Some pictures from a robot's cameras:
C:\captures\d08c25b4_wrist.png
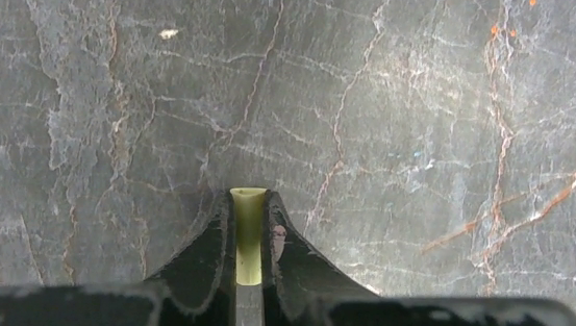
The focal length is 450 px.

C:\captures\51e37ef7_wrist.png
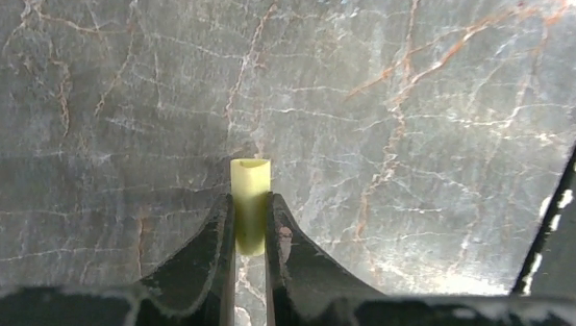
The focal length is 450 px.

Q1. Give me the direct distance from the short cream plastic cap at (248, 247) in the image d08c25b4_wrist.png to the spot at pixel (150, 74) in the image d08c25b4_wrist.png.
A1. 65 mm

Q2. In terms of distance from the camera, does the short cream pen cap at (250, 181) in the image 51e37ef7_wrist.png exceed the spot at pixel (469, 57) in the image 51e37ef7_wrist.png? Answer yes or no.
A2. No

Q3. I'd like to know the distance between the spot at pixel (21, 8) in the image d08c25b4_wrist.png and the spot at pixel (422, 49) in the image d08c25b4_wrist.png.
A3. 133 mm

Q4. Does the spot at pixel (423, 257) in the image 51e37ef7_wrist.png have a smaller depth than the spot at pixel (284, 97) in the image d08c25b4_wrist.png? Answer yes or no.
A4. No

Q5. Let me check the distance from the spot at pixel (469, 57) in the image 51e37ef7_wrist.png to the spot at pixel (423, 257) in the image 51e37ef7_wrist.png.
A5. 84 mm

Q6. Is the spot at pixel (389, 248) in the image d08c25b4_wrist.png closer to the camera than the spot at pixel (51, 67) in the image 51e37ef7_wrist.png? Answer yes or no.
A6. No

